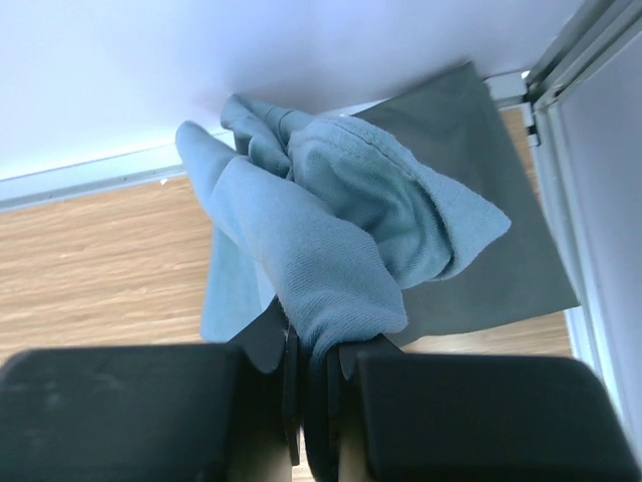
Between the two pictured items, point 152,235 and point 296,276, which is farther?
point 152,235

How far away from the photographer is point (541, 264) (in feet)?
0.99

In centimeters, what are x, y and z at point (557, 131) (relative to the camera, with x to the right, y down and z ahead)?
(20.8, -9.7, 34.5)

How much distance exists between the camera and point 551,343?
322 mm

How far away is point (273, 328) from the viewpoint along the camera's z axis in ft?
0.31

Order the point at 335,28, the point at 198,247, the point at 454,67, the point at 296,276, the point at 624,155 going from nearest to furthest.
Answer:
the point at 296,276 → the point at 335,28 → the point at 624,155 → the point at 454,67 → the point at 198,247

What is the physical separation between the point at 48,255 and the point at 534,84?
0.49m

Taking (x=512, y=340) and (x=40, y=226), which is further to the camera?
(x=40, y=226)

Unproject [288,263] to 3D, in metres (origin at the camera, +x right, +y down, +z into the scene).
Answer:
(-0.009, 0.006, 0.105)

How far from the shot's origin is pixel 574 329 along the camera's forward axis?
32.6cm

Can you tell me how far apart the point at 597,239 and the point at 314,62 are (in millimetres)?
264

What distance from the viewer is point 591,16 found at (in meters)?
0.26

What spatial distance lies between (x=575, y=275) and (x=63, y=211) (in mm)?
485

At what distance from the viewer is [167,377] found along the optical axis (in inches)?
1.31

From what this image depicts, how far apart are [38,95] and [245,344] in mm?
290

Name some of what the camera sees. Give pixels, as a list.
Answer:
- dark grey-green t-shirt (502, 242)

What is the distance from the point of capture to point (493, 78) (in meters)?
0.34

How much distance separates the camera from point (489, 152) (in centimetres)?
31.5
